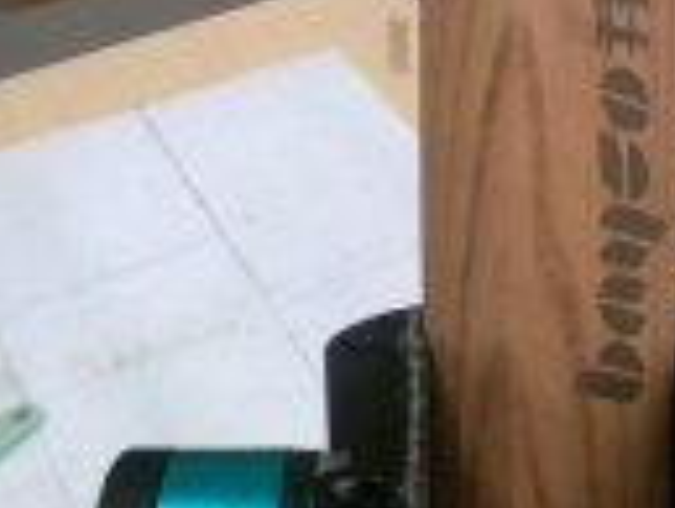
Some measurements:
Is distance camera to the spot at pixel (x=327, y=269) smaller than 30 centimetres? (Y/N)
N.
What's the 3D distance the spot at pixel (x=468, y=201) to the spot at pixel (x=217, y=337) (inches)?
~18.9 inches.
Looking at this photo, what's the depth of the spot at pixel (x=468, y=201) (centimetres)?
~9.6 centimetres.
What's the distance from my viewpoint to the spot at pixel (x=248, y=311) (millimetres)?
~579 millimetres.
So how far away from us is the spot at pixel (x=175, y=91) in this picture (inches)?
~29.4 inches.
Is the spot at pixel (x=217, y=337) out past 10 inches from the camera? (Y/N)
Y.
